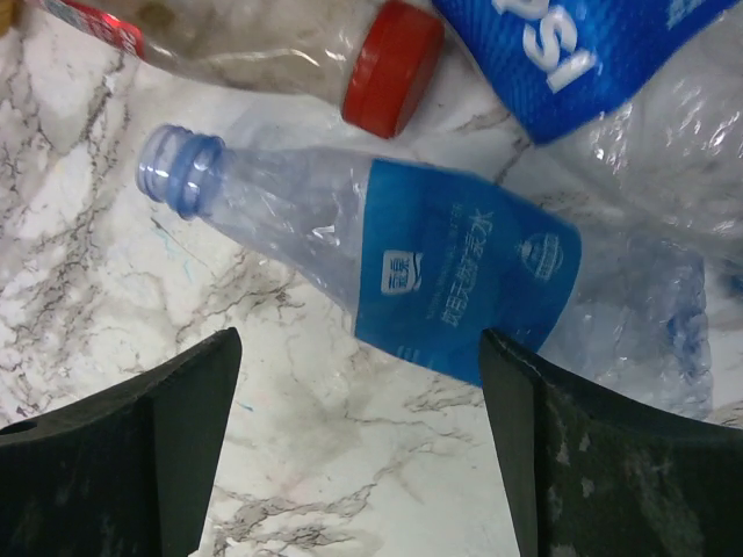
Would the blue-labelled bottle at (434,255) be too far for the gripper if its fingertips can move just 5.9 cm? Answer yes or no. Answer: No
Hey, can you tell me whether the red cap at (396,64) is to the left of the gripper? Answer yes or no. Answer: No
Judging by the image, which way, down or up, should the blue-labelled bottle at (434,255) go to reach the red cap at (396,64)? Answer: Up
Suppose the gripper extends 2.6 cm forward. Do the fingertips end up short of the point level with the red cap at (396,64)? Answer yes or no. Answer: Yes
